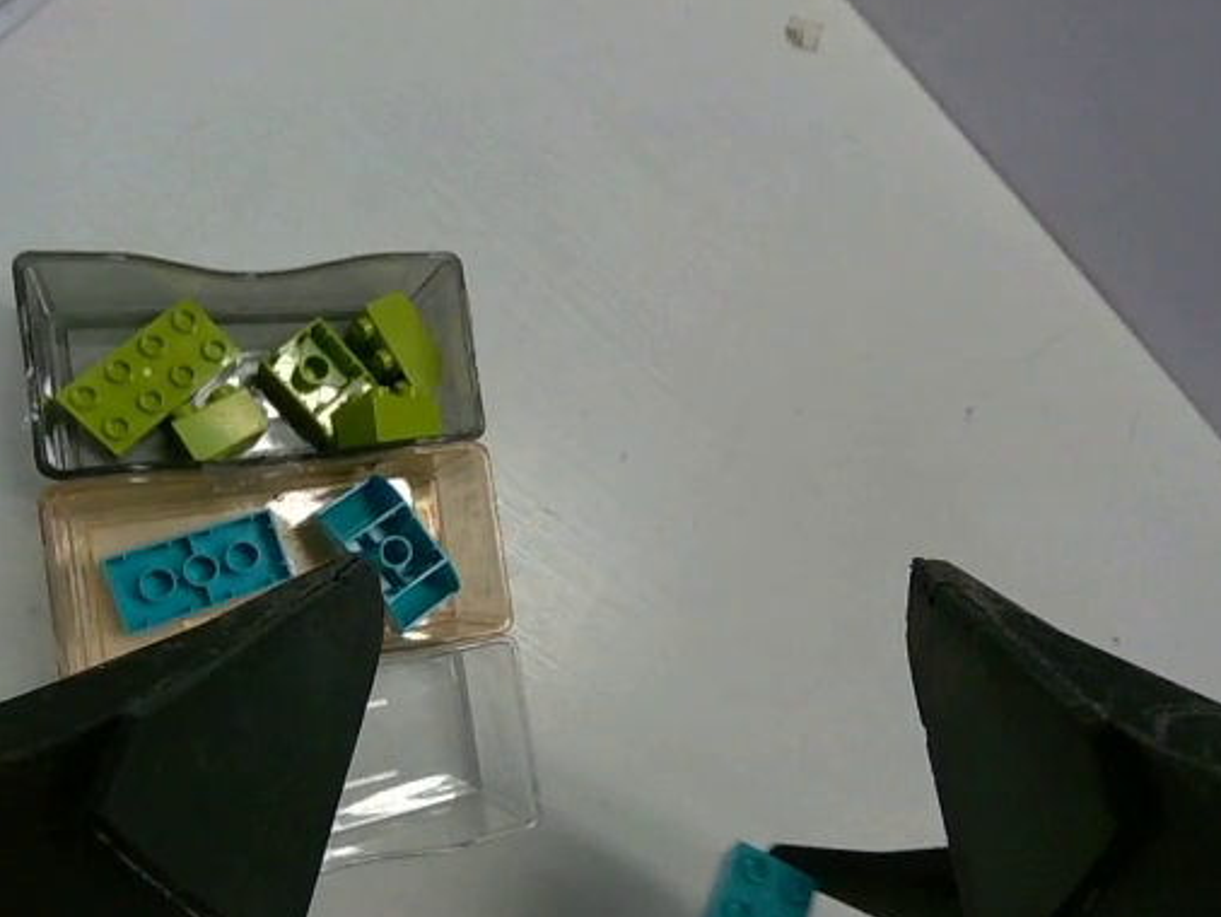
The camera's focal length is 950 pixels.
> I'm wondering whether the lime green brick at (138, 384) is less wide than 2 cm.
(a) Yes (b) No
(b)
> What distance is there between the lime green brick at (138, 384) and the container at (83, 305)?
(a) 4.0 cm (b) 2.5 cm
(a)
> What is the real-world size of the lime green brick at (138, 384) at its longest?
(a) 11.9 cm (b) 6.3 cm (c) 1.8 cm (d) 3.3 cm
(b)
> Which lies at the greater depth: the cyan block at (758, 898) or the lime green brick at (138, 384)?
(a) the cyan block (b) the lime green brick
(b)
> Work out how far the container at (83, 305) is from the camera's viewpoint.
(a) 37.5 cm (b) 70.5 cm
(a)
